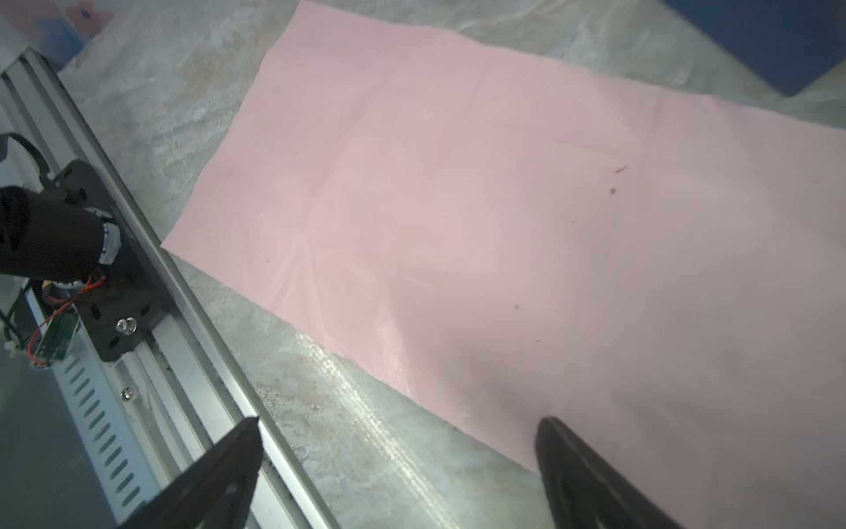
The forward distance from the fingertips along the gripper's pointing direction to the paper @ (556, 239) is 0.13 m.
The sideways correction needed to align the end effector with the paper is 0.11 m right.
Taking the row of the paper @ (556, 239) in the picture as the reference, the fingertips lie below it.
